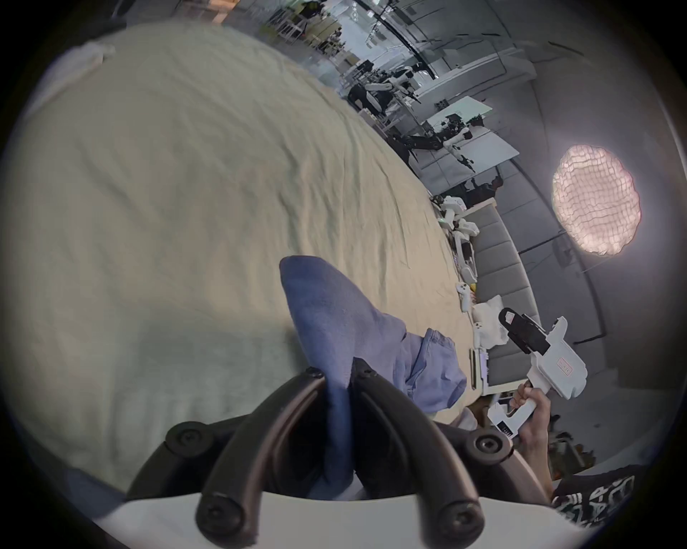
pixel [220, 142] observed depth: 181 millimeters
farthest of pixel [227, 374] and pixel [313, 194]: pixel [313, 194]
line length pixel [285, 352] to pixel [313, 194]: 216 millimeters
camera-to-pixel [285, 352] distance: 170 millimeters
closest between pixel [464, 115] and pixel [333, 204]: pixel [333, 204]
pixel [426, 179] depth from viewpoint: 2979 millimeters
